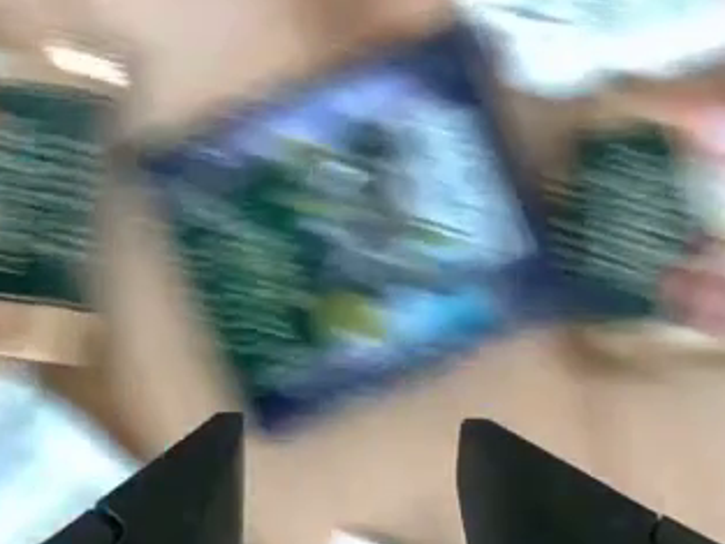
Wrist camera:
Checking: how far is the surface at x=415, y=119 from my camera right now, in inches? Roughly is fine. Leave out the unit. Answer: 6
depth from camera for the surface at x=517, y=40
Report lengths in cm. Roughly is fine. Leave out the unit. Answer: 16
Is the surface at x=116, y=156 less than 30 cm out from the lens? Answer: Yes
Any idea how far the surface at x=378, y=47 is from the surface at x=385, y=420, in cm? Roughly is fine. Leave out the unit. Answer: 8
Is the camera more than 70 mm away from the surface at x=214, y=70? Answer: Yes
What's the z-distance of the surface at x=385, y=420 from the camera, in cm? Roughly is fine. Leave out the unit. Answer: 16
